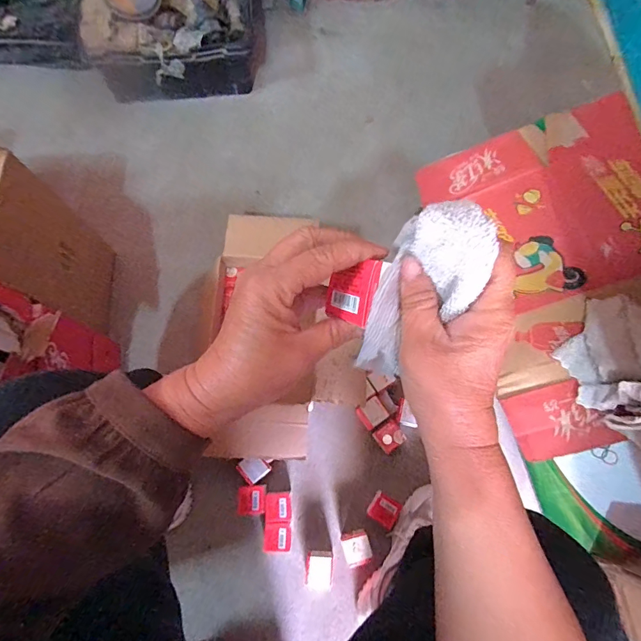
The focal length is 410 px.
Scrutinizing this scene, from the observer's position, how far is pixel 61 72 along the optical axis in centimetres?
98.3

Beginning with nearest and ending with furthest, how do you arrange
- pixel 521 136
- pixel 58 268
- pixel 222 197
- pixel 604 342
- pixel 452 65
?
pixel 604 342 < pixel 521 136 < pixel 58 268 < pixel 222 197 < pixel 452 65

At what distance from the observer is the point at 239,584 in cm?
67.7

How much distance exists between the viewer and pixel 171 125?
3.112 feet

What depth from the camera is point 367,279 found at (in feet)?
0.81

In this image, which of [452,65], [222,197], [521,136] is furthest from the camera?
[452,65]

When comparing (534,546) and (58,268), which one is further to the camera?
(58,268)

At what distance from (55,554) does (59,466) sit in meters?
0.07

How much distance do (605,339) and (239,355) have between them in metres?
0.46

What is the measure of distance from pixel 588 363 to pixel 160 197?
2.806ft

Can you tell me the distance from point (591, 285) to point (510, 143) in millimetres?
257

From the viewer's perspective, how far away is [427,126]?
3.037 ft

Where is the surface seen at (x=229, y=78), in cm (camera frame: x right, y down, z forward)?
(-20.0, -53.0, 92.6)

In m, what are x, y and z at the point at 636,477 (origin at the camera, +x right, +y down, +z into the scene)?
(0.368, 0.183, 0.469)

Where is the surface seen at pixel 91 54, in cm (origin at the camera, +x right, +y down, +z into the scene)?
(-45.5, -52.9, 84.8)

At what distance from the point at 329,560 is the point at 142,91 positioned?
39.25 inches

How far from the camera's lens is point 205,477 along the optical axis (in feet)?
2.33

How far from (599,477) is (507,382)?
0.484ft

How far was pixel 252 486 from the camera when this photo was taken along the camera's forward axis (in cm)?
67.8

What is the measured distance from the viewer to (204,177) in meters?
0.93

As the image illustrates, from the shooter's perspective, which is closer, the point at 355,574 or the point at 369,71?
the point at 355,574

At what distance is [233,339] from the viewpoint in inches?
9.44

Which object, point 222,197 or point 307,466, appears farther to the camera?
point 222,197
